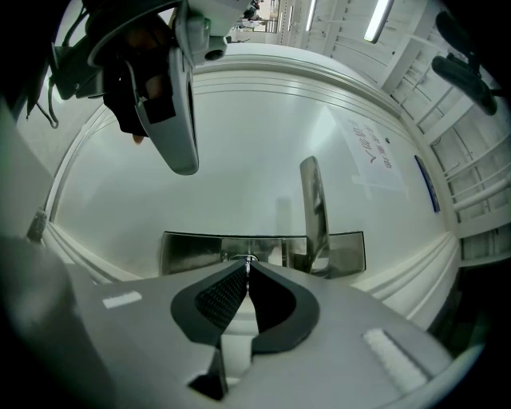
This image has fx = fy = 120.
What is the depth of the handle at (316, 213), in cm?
12.0
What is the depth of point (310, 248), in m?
0.108
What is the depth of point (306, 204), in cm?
12.6
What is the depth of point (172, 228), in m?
0.163
